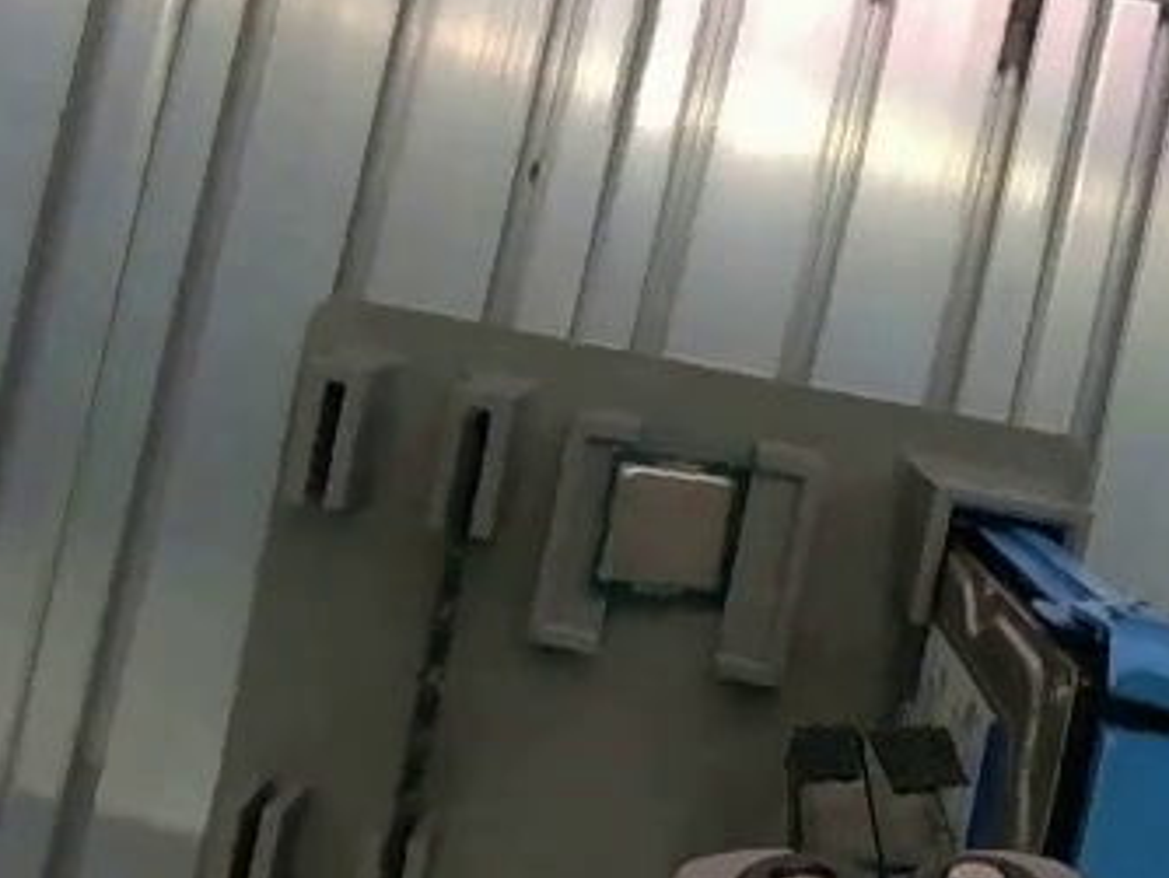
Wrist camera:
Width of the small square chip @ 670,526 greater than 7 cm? No.
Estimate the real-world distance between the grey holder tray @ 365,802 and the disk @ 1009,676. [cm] 19.2 cm.
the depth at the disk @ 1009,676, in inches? 9.9 in.
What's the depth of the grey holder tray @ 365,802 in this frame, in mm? 355 mm.
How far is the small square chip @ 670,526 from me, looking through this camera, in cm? 35.2 cm.
